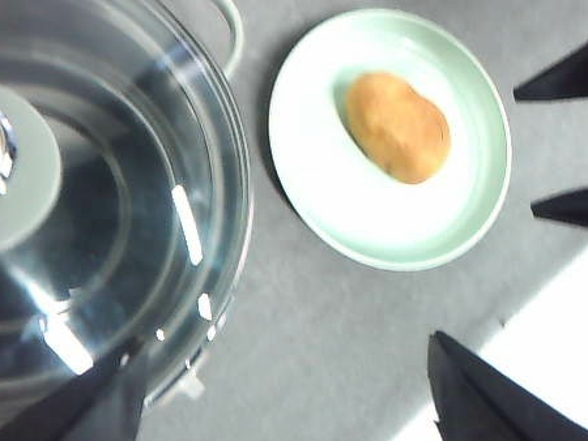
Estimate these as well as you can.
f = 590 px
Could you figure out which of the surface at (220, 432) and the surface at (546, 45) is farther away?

surface at (546, 45)

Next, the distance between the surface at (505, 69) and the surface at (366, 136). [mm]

174

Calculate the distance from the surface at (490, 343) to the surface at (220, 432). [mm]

226

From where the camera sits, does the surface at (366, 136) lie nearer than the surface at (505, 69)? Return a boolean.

true

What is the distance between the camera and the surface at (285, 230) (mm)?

444

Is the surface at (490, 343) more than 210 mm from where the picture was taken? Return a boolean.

true

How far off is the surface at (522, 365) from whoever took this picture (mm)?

486

